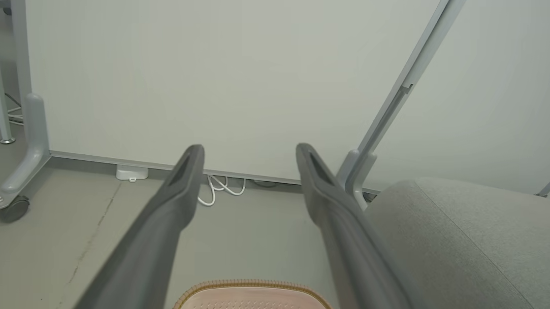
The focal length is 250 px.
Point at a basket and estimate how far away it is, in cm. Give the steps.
Location: (244, 301)
Endpoints: (176, 301), (326, 301)
Size in the image = 326 − 176 = 150 px
Physical size ≈ 25.5 cm
Depth = focal length × physical size ÷ size in the image = 250 × 25.5 ÷ 150 = 42.5 cm
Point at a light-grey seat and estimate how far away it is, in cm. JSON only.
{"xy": [485, 241], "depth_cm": 42.1}
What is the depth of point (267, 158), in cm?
81.8
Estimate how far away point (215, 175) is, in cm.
90.2
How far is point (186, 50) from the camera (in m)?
0.60
